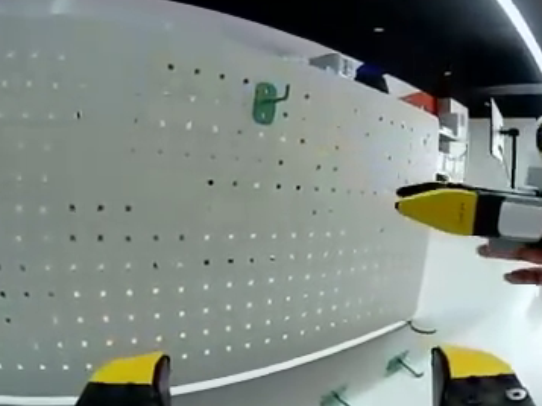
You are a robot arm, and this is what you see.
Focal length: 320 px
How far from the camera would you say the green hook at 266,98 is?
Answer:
~31.6 centimeters
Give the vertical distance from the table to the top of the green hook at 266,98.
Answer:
~33.0 centimeters
